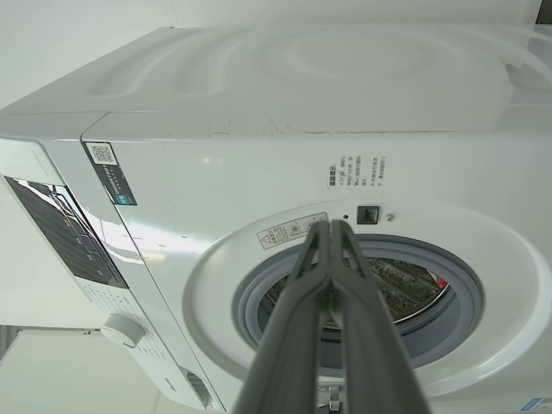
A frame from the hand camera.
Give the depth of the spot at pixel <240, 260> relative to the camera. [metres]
around 0.388 m

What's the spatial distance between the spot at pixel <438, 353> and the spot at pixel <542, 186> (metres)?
around 0.344 m

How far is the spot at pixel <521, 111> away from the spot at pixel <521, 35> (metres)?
around 0.437 m

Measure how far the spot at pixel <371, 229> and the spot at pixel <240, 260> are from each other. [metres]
around 0.157 m

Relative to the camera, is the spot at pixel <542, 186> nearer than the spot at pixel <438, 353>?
yes

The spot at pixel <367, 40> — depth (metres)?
around 0.522 m

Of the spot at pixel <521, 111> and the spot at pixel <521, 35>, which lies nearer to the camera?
the spot at pixel <521, 111>

